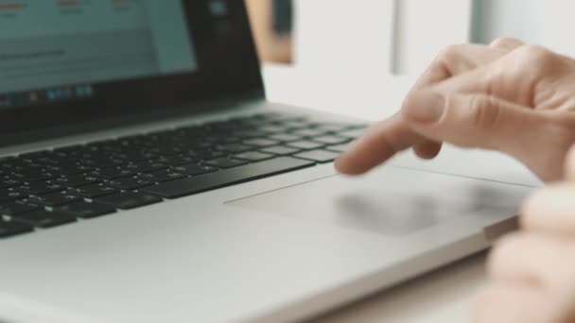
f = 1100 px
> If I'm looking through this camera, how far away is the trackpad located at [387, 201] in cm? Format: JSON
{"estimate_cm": 48.7}
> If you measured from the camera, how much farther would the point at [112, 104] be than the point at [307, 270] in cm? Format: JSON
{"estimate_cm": 26.3}
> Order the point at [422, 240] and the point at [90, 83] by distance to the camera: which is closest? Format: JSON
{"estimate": "point at [422, 240]"}
